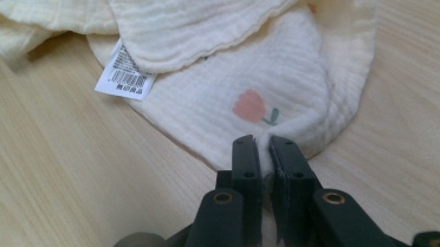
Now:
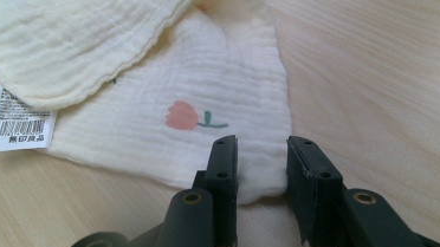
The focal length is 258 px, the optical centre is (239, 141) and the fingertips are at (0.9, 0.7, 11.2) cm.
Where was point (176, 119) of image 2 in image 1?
[243, 109]
